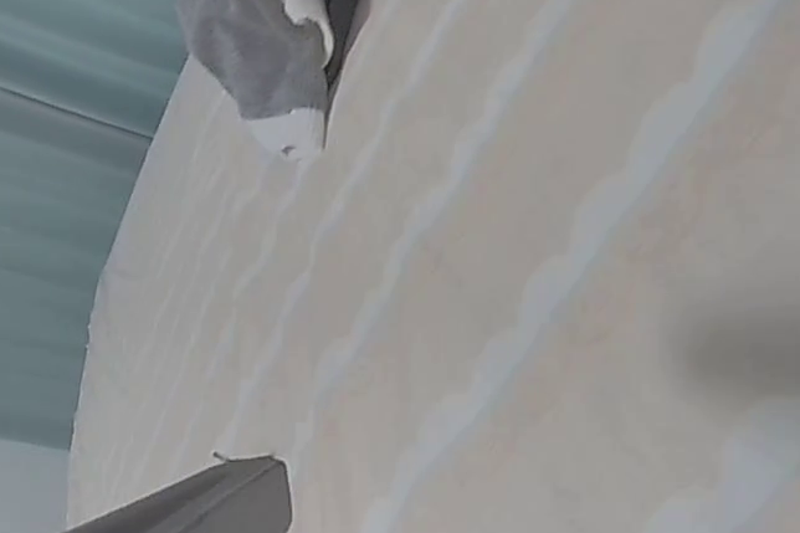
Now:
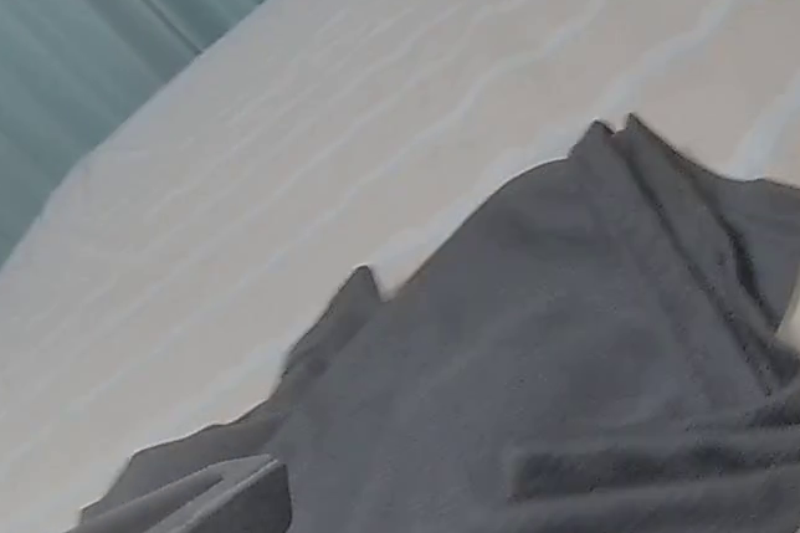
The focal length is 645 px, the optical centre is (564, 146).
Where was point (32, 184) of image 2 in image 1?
[71, 302]
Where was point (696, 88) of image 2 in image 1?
[301, 345]
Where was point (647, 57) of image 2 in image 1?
[289, 298]
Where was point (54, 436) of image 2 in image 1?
out of view
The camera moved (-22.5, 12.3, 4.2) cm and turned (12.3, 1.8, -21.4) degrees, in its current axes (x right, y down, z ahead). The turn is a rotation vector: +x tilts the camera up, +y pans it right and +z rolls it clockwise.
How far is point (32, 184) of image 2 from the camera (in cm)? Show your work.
In image 1: (71, 302)
Lens distortion: too large to triangulate
Depth by eye ≈ 162.4 cm
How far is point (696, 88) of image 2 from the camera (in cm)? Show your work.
In image 1: (301, 345)
Lens distortion: too large to triangulate
Depth by eye ≈ 23.0 cm
